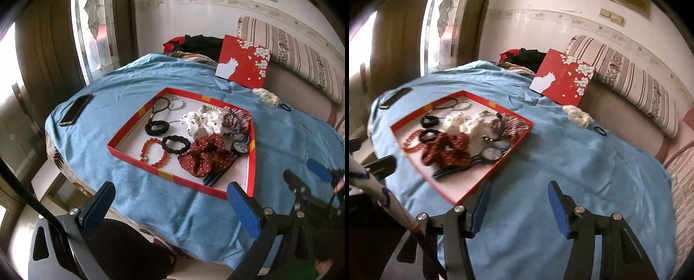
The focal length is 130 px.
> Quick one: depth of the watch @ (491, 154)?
243 mm
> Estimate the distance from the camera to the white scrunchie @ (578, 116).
442 mm
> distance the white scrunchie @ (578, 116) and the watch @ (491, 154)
359 mm
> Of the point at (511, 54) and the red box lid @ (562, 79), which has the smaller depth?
the red box lid @ (562, 79)
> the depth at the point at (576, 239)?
50 mm
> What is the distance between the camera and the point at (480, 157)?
234 mm
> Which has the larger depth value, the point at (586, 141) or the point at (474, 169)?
the point at (586, 141)
